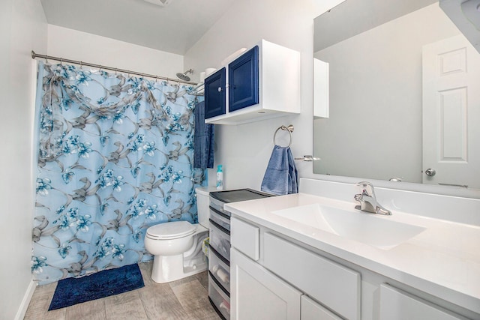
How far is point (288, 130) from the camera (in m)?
1.474
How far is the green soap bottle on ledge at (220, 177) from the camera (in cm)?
216.8
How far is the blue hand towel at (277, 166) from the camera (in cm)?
139.7
